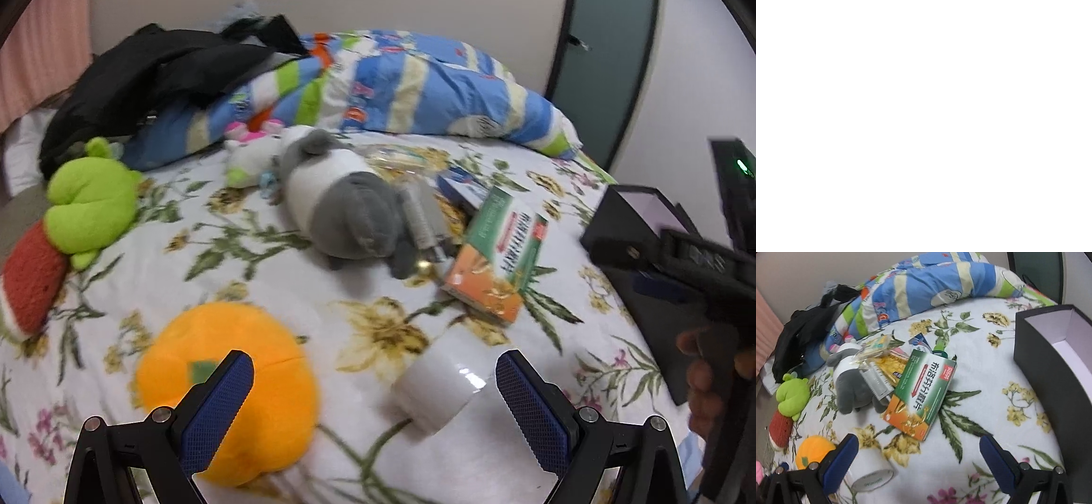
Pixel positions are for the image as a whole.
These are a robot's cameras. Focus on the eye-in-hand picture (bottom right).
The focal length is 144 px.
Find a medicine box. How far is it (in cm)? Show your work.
Location: (921, 393)
Endpoints: (902, 431), (937, 354)
Size in the image = √((937 - 902)² + (431 - 354)²) = 85 px
Real size ≈ 14.5 cm
Depth = focal length × real size / size in the image = 144 × 14.5 / 85 = 24.6 cm
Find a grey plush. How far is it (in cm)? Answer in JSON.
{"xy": [853, 391], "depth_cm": 27.2}
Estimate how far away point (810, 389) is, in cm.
55.0
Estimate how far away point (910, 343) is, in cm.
35.2
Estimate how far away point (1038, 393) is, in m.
0.190
